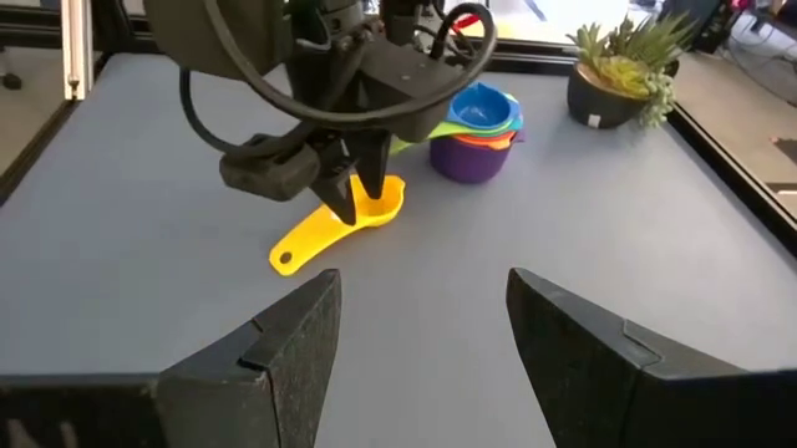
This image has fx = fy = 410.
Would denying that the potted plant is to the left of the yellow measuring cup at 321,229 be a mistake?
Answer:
no
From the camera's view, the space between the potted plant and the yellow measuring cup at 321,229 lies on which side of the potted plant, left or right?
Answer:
left
